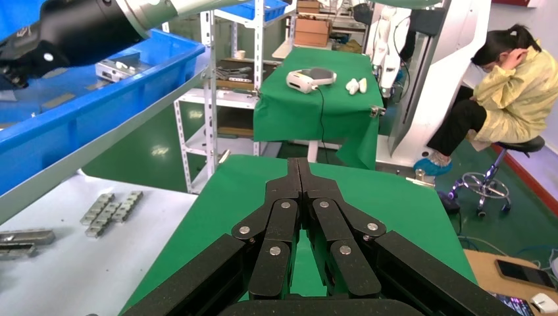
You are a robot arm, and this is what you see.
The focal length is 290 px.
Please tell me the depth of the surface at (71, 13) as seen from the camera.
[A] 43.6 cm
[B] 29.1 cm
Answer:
[B]
